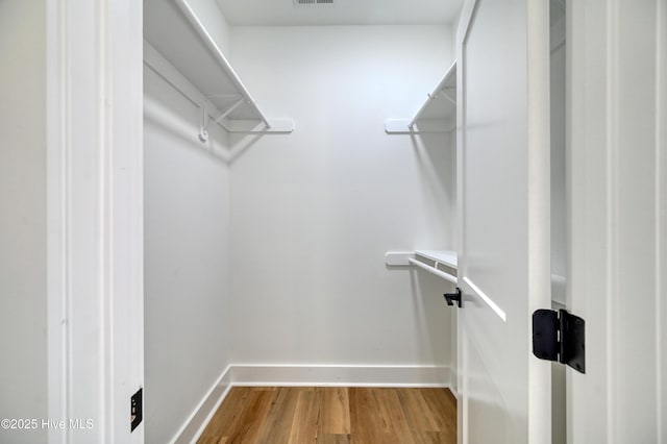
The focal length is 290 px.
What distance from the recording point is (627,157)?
0.45 meters

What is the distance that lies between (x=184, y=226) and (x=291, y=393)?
1.29m

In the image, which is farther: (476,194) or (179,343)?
(179,343)

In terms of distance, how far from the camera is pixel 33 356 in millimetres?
430

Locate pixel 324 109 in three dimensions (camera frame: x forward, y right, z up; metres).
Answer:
(2.04, -0.06, 0.79)

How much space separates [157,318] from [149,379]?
24 centimetres

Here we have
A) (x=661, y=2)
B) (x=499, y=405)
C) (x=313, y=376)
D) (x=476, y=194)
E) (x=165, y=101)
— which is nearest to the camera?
(x=661, y=2)

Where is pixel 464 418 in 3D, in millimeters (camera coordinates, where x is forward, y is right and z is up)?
(996, 449, -674)

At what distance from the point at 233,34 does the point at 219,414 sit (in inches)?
96.9

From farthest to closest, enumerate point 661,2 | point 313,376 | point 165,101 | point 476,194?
point 313,376 → point 165,101 → point 476,194 → point 661,2

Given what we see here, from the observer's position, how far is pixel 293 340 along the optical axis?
2.04 m

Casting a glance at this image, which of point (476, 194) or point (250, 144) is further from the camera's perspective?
point (250, 144)

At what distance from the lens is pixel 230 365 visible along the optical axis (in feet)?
6.65

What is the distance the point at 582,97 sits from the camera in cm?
48

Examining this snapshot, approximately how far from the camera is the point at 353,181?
2.05 metres

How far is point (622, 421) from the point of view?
17.8 inches

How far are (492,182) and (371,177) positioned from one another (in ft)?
4.36

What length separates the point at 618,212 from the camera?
450 mm

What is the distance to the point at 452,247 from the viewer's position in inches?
78.9

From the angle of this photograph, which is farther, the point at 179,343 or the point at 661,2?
the point at 179,343

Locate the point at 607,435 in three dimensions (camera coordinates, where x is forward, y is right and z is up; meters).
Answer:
(0.46, 0.43, -0.34)

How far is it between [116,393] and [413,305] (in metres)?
1.82

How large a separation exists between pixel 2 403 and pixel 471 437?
44.3 inches
